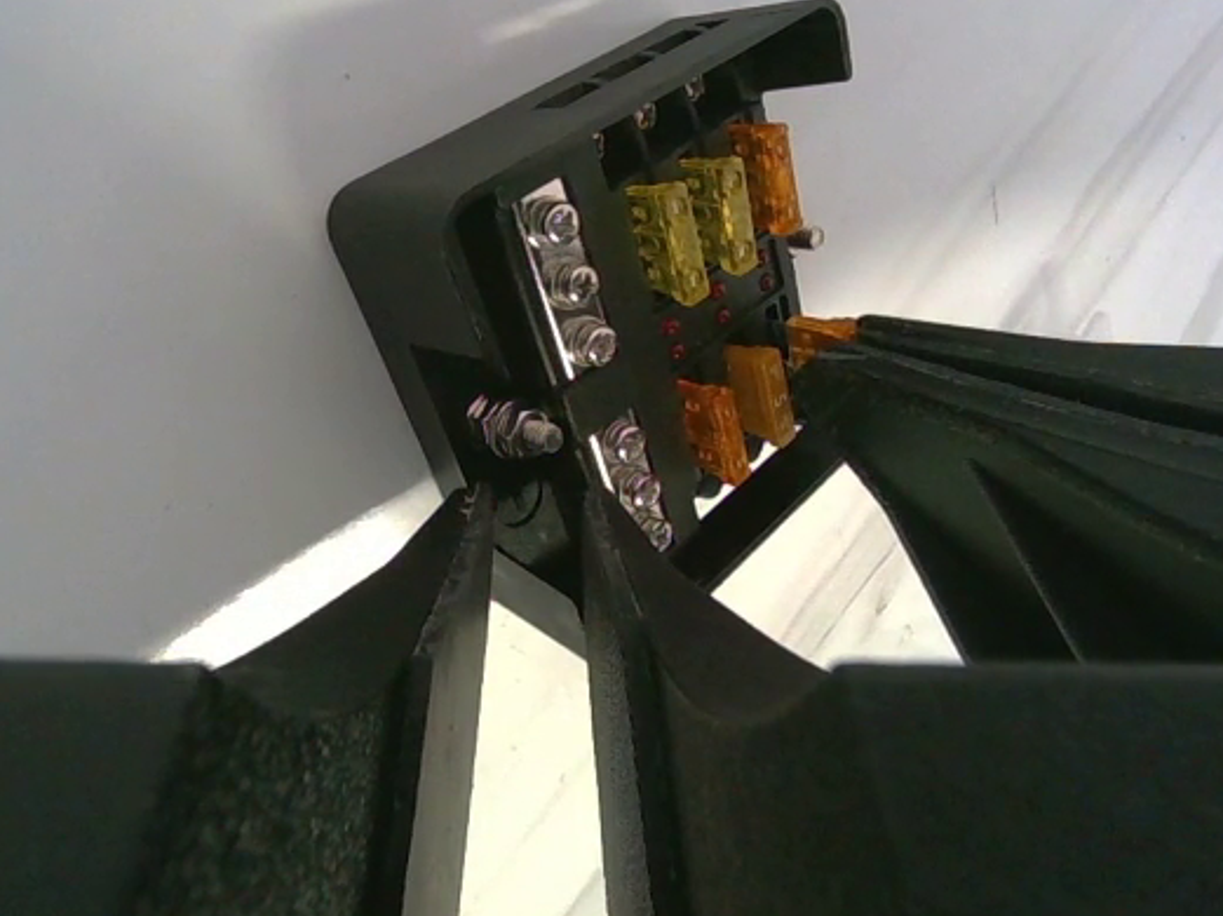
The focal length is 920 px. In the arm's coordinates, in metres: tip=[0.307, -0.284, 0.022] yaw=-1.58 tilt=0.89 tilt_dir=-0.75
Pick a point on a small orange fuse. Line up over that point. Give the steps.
Small orange fuse: pixel (710, 416)
Going straight down, the gripper lands at: (496, 497)
Error right in the picture ≈ 0.035 m
Error up in the picture ≈ 0.010 m
Picture right, in the arm's axes = (cos(yaw), sin(yaw)) = (cos(-1.58), sin(-1.58)) = (-0.009, -1.000)
Picture up, in the arm's axes = (-sin(yaw), cos(yaw)) = (1.000, -0.009)
Move = error right × picture right + error up × picture up = 0.035 × (-0.009, -1.000) + 0.010 × (1.000, -0.009) = (0.010, -0.035) m
Goal = tip + move = (0.307, -0.284) + (0.010, -0.035) = (0.317, -0.319) m
Length of the move = √(0.010² + (-0.035)²) = 0.036 m
Lined up to begin with (within 0.02 m)? 0.036 ≥ 0.02, so no
